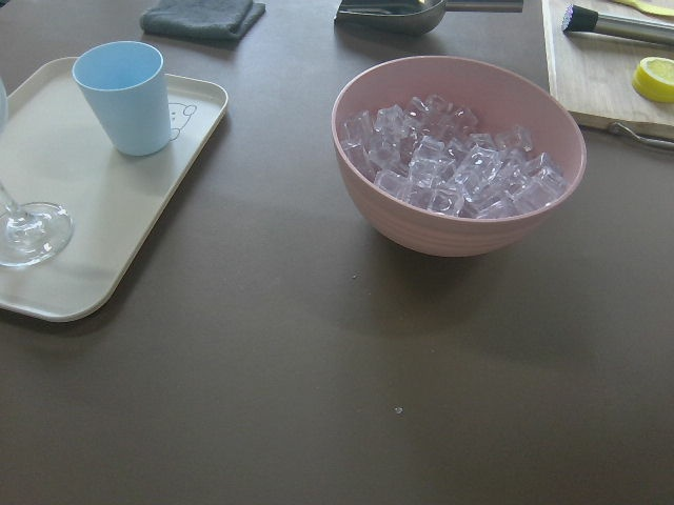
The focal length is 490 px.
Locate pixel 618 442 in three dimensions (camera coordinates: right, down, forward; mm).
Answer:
(197, 131, 341)

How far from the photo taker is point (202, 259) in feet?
1.367

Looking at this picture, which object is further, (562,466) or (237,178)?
(237,178)

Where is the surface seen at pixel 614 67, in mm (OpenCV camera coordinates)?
(338, -229, 595)

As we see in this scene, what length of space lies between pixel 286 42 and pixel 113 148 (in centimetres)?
26.7

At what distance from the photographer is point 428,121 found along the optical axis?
449mm

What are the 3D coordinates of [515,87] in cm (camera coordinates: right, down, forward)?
(15.9, -15.0, 43.6)

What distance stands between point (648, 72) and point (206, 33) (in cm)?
52.4

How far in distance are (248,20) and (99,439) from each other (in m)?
0.533

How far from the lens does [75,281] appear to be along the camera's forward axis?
0.394 metres

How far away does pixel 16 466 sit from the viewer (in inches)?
12.29

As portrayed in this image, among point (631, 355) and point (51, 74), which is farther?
point (51, 74)

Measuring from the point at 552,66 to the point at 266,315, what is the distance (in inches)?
18.47

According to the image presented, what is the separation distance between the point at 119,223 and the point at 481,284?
0.319 meters

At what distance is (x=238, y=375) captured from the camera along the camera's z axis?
357 millimetres

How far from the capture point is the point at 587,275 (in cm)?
42.7

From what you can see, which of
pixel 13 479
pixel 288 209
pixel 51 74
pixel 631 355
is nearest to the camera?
pixel 13 479

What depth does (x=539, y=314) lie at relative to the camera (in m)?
0.401

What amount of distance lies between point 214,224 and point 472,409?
0.264m

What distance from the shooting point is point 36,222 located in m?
0.420

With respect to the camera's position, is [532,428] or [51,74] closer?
[532,428]

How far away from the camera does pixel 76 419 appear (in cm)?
33.2

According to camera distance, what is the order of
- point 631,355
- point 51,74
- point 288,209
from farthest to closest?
point 51,74
point 288,209
point 631,355
